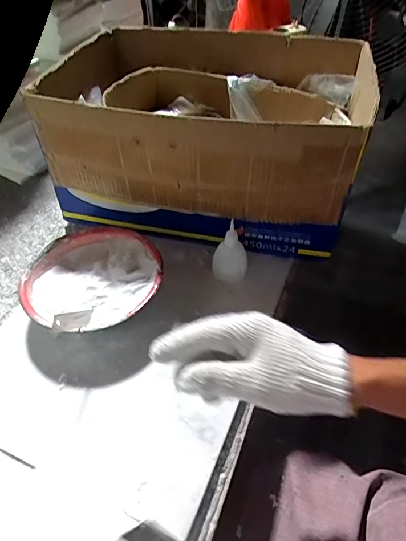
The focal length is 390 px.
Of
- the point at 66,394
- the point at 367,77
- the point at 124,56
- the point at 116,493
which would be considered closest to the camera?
the point at 116,493

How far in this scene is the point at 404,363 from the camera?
0.31 metres

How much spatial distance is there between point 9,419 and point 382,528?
1.289 ft

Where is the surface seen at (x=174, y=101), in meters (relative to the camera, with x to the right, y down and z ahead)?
(-0.048, -0.289, 0.662)

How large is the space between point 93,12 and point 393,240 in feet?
4.48

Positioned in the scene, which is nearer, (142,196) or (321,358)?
(321,358)

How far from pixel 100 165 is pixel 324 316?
106.3 centimetres

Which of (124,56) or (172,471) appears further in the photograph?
(124,56)

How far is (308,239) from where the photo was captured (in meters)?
0.52

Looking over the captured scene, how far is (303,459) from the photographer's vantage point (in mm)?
478

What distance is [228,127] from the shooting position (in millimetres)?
415

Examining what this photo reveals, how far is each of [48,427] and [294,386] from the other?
26.6 cm

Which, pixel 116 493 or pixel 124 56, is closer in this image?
pixel 116 493

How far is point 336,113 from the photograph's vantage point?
595 mm

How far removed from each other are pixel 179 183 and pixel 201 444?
300 millimetres

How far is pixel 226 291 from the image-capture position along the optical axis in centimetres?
53.3

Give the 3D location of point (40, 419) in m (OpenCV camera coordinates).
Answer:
(-0.169, 0.155, 0.408)

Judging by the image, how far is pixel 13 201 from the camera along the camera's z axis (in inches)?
26.24

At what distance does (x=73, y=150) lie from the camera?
496 millimetres

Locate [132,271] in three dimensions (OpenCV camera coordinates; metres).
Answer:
(-0.089, 0.001, 0.491)

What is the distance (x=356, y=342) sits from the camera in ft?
4.46

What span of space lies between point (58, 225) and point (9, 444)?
0.34 meters

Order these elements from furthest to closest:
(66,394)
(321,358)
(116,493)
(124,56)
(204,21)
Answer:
(204,21) > (124,56) > (66,394) > (116,493) > (321,358)
